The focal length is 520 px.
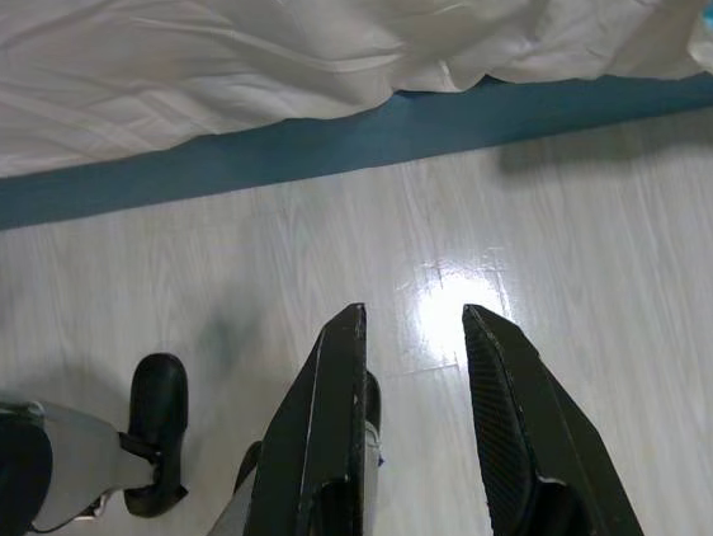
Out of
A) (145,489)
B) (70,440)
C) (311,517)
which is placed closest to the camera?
(311,517)

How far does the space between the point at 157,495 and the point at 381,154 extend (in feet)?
1.613

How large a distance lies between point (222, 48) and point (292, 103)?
8.2 cm

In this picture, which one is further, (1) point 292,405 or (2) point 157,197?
(2) point 157,197

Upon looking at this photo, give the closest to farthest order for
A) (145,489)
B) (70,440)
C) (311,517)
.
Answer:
1. (311,517)
2. (70,440)
3. (145,489)

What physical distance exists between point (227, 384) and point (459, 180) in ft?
1.311

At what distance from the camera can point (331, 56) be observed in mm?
386

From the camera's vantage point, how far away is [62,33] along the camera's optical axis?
0.323 meters

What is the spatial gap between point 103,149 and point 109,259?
0.260 meters

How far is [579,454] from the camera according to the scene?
71 mm

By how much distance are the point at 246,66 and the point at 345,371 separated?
1.136 ft

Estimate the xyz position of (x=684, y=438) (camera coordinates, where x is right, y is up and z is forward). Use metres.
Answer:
(0.407, -0.211, 0.617)

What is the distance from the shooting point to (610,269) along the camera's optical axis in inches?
25.36

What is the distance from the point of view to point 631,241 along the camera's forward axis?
64.8cm

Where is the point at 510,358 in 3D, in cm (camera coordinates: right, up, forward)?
(2.6, -1.5, 8.6)

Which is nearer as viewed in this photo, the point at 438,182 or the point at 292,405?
the point at 292,405

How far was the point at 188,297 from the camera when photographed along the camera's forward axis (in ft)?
2.187

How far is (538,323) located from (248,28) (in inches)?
19.20

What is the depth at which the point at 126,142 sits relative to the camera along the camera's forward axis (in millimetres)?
451

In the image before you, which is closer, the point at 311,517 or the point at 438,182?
the point at 311,517

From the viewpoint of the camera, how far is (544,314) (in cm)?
64.1

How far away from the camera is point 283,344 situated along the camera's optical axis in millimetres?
653

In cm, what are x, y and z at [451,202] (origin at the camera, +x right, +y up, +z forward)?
(12.5, 8.7, 66.2)
